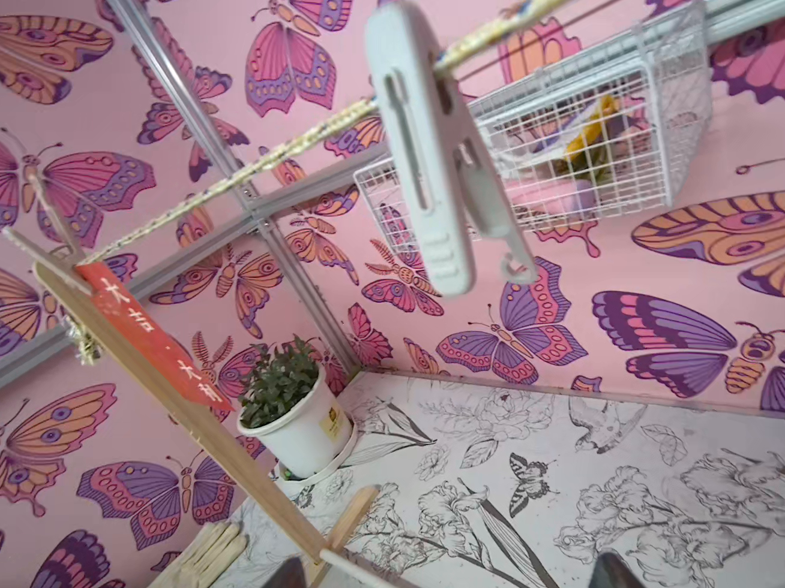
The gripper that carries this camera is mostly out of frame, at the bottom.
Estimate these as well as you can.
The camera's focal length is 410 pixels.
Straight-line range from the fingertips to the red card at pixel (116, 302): 33.5 cm.
